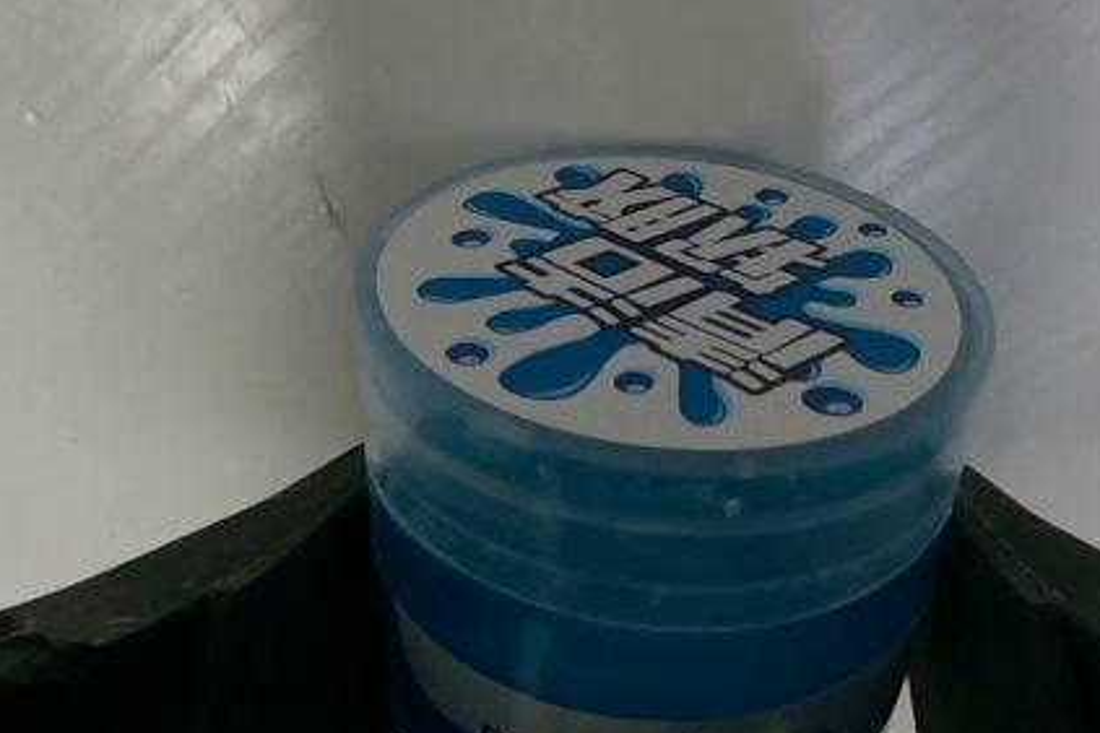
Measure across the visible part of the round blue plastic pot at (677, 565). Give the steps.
Actual span ~ 5.5 cm
Edge pixels: (379, 561), (944, 524)
Span in the image = sqrt((944 - 379)**2 + (561 - 524)**2) = 566 px
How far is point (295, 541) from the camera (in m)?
0.096
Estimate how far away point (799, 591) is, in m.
0.090
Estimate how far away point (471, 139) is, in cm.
12.7
